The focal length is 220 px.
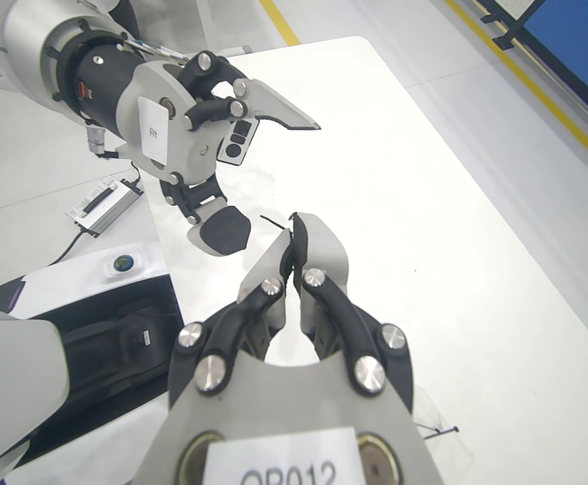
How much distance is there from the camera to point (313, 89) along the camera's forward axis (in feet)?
1.47

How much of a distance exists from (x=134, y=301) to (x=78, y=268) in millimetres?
172

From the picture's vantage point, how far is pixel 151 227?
98.7cm

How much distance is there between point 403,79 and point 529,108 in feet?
2.92

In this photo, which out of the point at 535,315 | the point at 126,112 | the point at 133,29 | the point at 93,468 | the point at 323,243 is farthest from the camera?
the point at 133,29

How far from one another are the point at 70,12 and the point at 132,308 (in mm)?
734

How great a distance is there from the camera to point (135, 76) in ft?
0.39

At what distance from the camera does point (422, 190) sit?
398 mm

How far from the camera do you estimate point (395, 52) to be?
1.47m

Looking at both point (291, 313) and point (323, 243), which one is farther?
point (291, 313)

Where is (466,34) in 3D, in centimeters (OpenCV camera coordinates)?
(129.9, -152.5, 158.2)

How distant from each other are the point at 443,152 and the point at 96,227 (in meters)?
1.32

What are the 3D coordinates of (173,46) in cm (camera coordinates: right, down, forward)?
(-82.0, -123.0, 134.8)

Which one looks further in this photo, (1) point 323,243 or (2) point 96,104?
(2) point 96,104

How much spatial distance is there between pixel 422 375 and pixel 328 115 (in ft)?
1.60

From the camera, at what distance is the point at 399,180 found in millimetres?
400

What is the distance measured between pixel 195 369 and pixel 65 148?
5.332ft

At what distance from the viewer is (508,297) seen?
0.35 metres

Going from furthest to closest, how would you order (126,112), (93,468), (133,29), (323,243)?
(133,29), (93,468), (126,112), (323,243)

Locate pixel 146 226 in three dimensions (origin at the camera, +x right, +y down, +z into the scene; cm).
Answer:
(-73.1, -3.1, 98.5)

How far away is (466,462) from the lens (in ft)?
0.90

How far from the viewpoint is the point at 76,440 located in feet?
1.38

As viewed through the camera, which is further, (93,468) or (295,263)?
(93,468)
